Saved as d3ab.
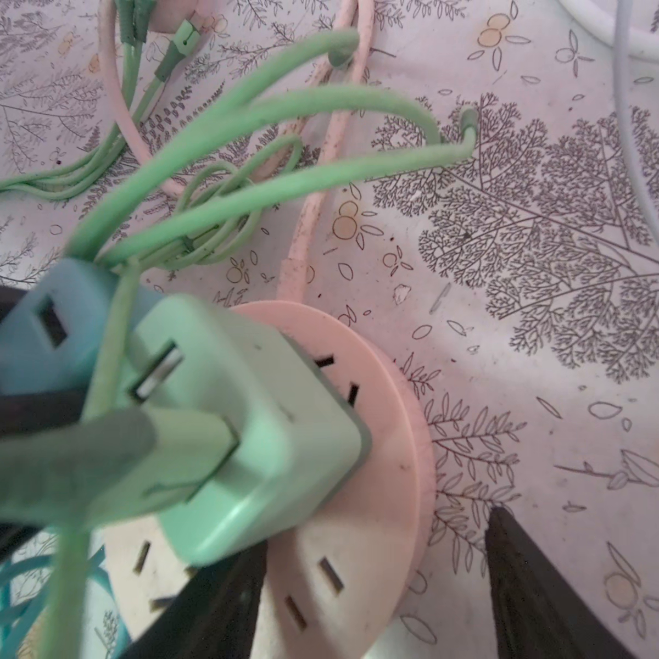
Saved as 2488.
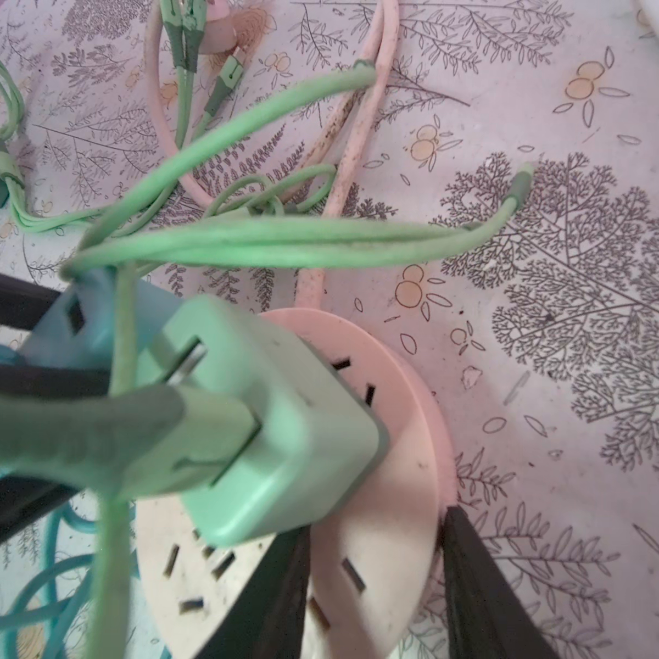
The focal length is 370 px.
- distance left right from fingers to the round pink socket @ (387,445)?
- Right 4 mm
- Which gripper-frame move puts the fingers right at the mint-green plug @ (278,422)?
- Left 17 mm, up 42 mm and back 10 mm
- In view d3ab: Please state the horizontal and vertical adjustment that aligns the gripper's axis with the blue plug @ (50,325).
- Left 58 mm and up 56 mm
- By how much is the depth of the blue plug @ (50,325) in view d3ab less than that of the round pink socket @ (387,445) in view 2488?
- 27 mm
